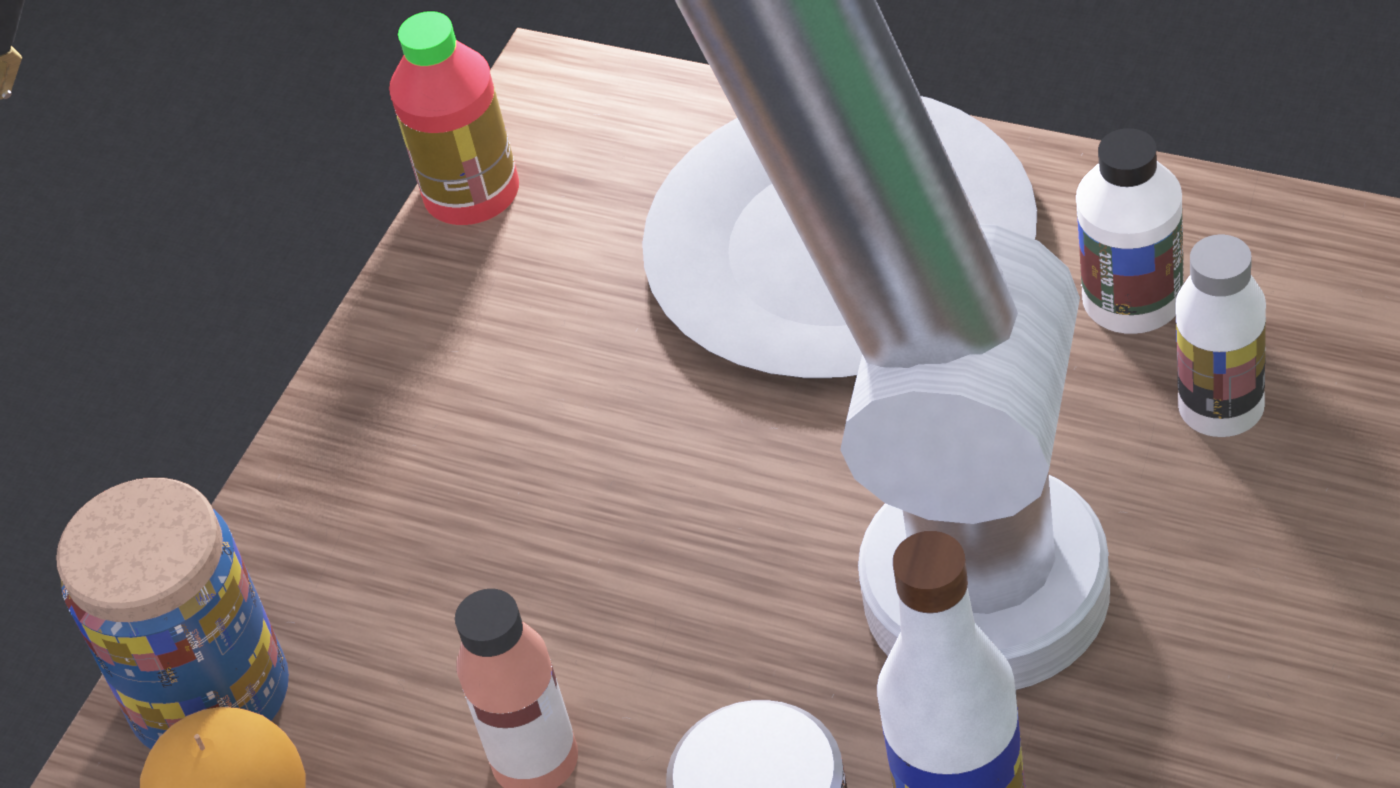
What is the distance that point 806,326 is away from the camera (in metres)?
1.575

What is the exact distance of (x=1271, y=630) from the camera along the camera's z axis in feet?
4.620

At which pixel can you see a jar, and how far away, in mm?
(168, 607), 1356 mm

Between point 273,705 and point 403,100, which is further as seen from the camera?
point 403,100

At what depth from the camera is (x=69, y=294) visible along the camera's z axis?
9.859ft

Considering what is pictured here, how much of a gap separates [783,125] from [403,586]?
444mm

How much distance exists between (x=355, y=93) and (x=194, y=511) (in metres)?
1.812

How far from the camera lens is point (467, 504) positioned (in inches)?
60.36

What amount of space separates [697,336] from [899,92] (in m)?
0.410

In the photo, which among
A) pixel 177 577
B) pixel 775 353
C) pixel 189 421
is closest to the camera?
pixel 177 577

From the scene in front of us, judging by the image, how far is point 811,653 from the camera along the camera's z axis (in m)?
1.438

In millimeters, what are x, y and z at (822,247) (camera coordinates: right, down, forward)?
(52, -63, 1219)

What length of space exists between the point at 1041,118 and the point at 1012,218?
4.597 ft

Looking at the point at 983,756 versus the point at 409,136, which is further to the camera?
the point at 409,136

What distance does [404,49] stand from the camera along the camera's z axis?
159.2 centimetres

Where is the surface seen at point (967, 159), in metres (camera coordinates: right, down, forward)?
(0.153, -0.134, 1.630)

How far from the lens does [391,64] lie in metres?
3.167

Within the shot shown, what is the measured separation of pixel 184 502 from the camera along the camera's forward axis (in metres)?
1.385
